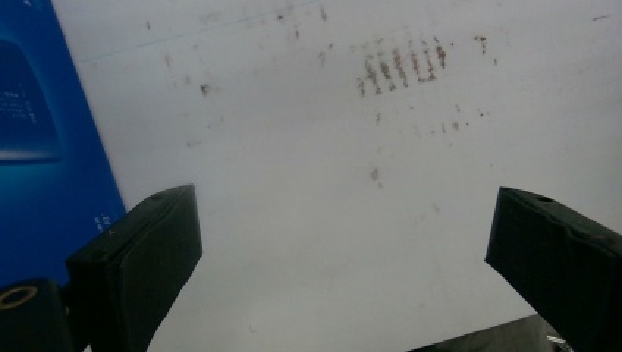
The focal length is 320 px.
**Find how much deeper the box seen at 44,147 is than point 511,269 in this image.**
The additional distance from the camera to the box seen at 44,147, beyond point 511,269, is 9.2 centimetres.

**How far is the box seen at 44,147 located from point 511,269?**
The segment joining the box seen at 44,147 and point 511,269 has a length of 22.8 centimetres.

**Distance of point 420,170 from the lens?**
The camera sees point 420,170 at a depth of 25.6 centimetres.

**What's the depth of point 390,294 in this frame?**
Seen from the camera, point 390,294 lies at a depth of 27.1 centimetres.

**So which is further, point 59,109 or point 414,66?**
Comparing point 59,109 with point 414,66, the object at greater depth is point 414,66.

